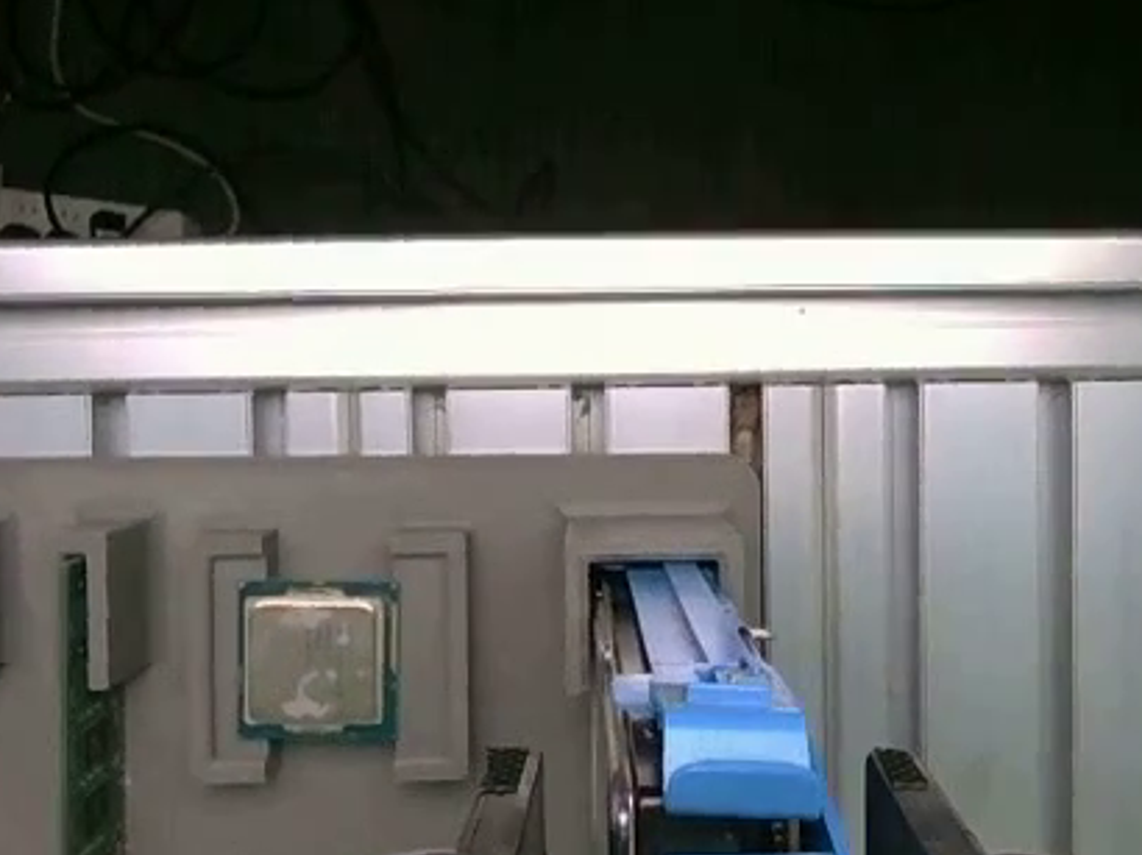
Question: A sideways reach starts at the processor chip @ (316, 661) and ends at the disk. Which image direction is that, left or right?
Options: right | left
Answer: right

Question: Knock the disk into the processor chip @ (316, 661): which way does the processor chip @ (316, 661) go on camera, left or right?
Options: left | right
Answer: left

